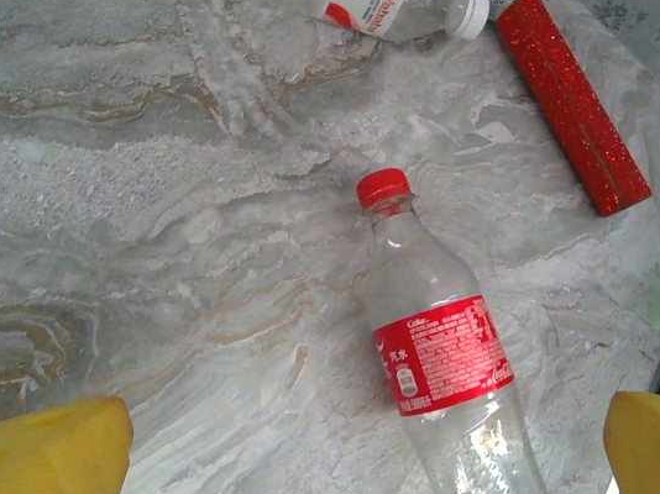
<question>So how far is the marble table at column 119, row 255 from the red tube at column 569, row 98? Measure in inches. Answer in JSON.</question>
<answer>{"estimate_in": 13.1}</answer>
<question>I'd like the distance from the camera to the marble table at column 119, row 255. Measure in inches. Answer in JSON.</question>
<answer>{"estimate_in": 9.9}</answer>
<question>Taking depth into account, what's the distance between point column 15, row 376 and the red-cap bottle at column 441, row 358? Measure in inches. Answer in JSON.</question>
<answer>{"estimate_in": 7.5}</answer>
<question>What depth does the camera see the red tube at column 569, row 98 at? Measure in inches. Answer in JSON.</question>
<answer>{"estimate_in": 14.2}</answer>
